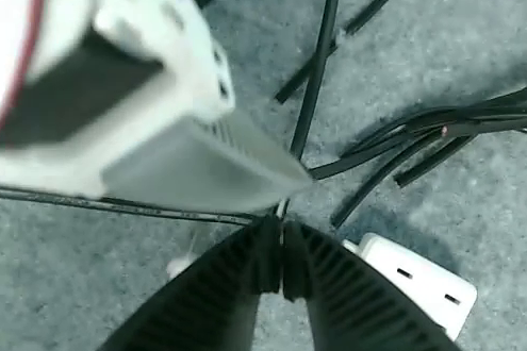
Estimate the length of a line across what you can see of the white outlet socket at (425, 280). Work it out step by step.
True size: about 4.9 cm
Endpoints: (370, 233), (467, 316)
Size in pixels = sqrt((467 - 370)^2 + (316 - 233)^2) = 128 px
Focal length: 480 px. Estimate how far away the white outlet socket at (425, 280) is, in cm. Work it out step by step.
Distance from the camera = focal length * true size / size in pixels = 480 * 4.9 / 128 = 18.4 cm
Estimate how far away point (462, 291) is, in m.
0.19
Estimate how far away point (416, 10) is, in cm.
22.7
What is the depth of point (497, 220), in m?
0.22
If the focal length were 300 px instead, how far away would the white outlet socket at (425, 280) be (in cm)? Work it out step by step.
Distance from the camera = focal length * true size / size in pixels = 300 * 4.9 / 128 = 11.5 cm
